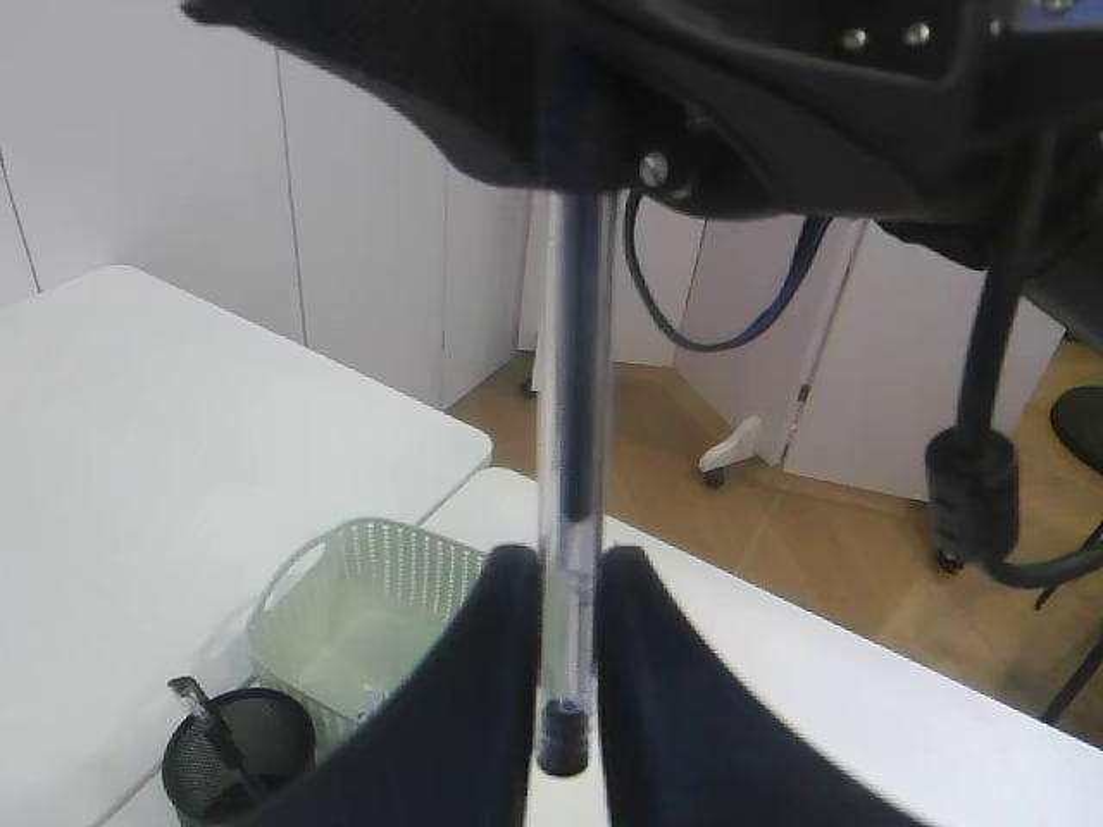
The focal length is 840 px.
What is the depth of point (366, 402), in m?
0.925
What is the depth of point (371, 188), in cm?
146.8
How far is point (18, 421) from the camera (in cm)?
84.6
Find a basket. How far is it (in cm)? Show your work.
Location: (342, 633)
Endpoints: (282, 691), (425, 532)
Size in the image = √((425 - 282)² + (691 - 532)²) = 214 px
True size ≈ 16.0 cm
Depth = focal length · true size / size in the image = 840 · 16.0 / 214 = 62.8 cm
